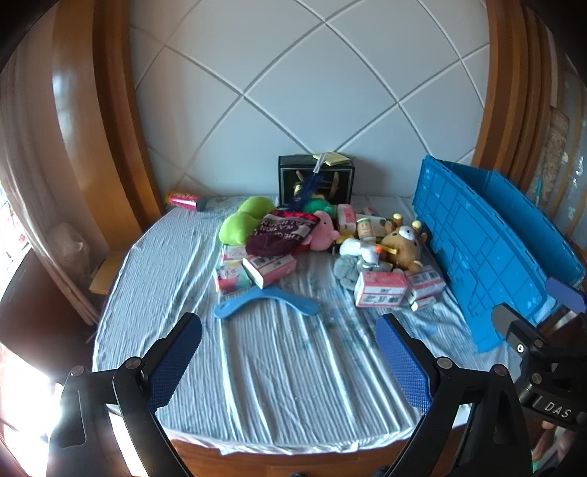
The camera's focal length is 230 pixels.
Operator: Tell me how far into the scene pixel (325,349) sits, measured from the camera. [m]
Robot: 0.476
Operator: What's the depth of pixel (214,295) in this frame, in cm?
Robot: 58.5
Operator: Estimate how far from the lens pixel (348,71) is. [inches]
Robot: 24.2
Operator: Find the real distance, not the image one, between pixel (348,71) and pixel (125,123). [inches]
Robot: 34.3
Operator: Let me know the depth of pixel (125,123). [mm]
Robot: 602
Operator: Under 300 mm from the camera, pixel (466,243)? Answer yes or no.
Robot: no
